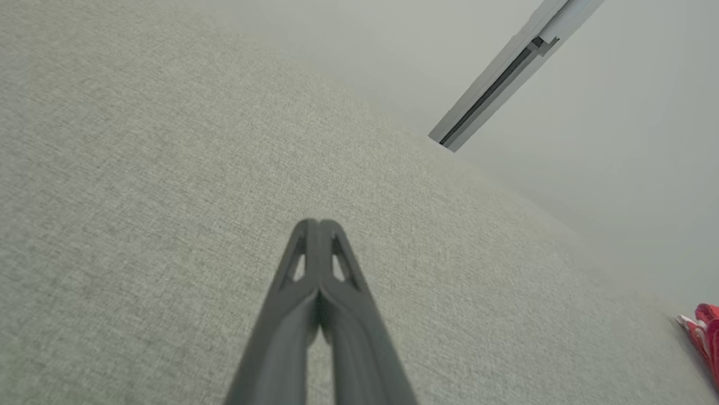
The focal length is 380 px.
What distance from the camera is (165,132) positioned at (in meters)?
0.208

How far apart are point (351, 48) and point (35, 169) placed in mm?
589

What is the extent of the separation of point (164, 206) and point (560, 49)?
0.681 m

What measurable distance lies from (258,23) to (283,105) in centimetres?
44.0

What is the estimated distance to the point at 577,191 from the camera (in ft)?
2.615

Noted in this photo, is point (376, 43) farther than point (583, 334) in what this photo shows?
Yes

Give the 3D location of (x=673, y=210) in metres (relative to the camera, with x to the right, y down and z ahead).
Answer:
(0.626, 0.016, 0.792)

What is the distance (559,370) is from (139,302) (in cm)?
25.5

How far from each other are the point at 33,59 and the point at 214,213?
0.139 m

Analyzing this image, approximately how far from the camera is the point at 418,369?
19.6 centimetres

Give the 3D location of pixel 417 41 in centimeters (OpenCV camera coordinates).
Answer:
(9.7, -27.3, 65.5)

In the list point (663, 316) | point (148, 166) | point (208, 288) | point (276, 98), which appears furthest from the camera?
point (663, 316)

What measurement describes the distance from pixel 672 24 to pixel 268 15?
642mm

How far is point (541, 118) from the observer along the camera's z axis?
28.37 inches

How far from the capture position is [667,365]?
1.162 feet

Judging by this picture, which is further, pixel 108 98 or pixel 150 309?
pixel 108 98

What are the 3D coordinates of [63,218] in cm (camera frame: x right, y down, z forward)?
(-12.3, 0.7, 14.7)

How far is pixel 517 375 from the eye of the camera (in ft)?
0.761

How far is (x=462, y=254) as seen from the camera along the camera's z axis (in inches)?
11.24

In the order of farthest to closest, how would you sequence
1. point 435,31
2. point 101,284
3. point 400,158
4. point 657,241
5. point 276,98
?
point 657,241 → point 435,31 → point 400,158 → point 276,98 → point 101,284

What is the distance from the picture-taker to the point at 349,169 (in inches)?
11.11

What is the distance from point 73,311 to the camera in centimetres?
12.9
